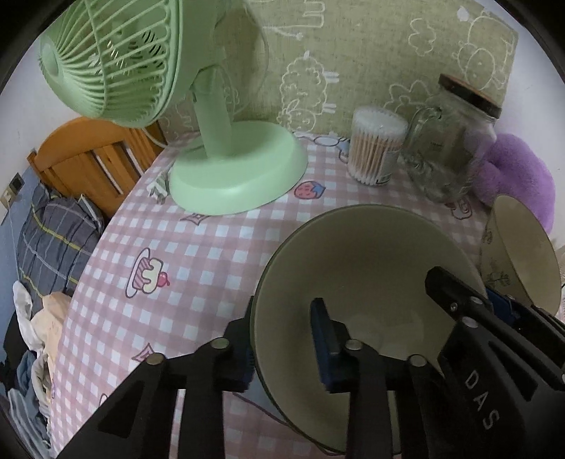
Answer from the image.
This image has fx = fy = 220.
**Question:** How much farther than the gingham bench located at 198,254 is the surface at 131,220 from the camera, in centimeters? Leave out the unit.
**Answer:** 2.9

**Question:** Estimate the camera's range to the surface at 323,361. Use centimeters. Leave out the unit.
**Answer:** 7.4

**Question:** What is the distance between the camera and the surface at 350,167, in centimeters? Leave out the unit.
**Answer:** 22.6

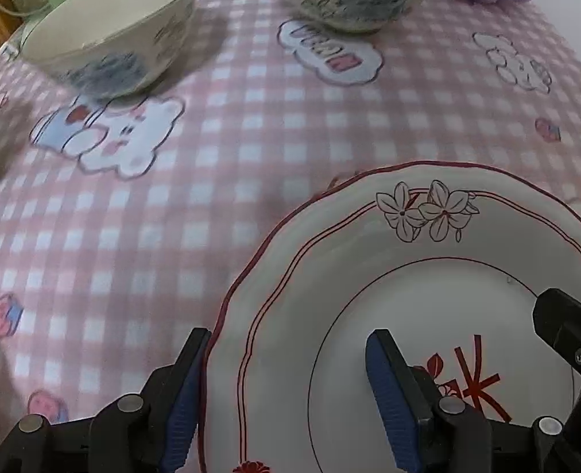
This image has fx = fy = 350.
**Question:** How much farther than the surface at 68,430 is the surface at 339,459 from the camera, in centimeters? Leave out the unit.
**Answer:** 4.1

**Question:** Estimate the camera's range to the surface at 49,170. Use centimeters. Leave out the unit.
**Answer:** 19.2

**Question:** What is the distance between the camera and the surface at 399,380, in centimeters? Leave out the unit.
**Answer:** 8.8

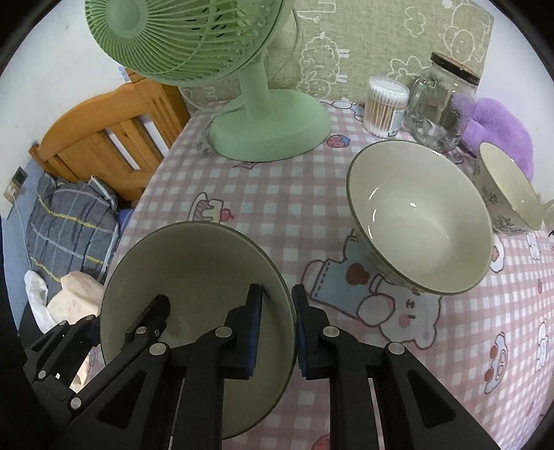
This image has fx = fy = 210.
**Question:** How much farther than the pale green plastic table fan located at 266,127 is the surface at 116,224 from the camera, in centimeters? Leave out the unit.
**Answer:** 33.9

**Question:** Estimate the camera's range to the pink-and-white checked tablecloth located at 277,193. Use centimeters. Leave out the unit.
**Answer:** 21.5

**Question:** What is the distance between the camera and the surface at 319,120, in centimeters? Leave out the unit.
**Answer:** 24.3

